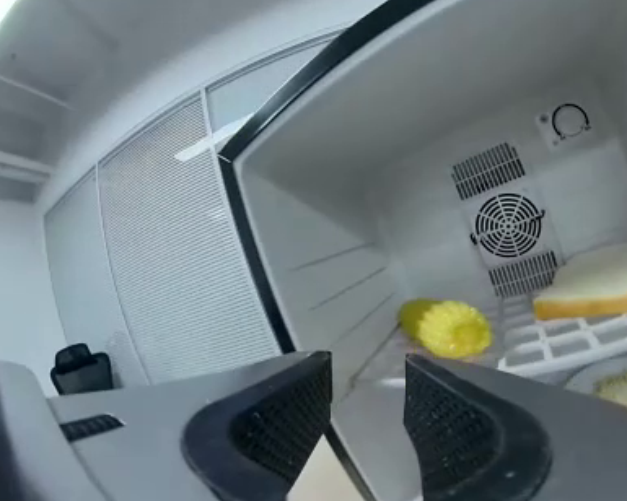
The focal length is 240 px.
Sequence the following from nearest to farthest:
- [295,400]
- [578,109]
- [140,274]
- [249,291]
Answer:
[295,400] < [578,109] < [249,291] < [140,274]

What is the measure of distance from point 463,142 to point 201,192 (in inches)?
57.65

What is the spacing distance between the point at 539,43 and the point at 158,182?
187.8 centimetres

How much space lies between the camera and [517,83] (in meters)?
0.157

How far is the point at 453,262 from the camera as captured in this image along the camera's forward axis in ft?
0.953

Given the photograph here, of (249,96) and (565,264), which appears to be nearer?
(565,264)

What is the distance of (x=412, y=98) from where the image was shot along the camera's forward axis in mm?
168

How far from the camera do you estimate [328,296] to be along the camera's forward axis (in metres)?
0.244

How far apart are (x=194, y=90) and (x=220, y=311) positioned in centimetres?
142.1

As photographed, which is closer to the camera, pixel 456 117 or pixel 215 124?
pixel 456 117

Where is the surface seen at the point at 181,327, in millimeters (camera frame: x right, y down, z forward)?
(-828, 477, 1472)

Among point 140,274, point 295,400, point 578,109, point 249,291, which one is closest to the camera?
point 295,400

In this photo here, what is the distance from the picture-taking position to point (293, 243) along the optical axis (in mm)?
237

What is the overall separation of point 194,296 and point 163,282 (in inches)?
10.40

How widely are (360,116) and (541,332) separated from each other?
23.6 centimetres

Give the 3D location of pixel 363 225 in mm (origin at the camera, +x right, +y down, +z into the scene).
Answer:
(68, -34, 328)

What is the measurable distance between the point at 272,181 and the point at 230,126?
141.0cm

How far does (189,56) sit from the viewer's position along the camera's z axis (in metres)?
1.483

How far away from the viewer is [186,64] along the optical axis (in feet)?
4.880

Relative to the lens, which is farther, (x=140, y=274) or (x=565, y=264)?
(x=140, y=274)

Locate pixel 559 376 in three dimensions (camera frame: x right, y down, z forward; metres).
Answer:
(0.312, 0.178, 0.206)

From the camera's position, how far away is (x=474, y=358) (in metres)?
0.163

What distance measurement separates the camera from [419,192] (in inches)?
11.93
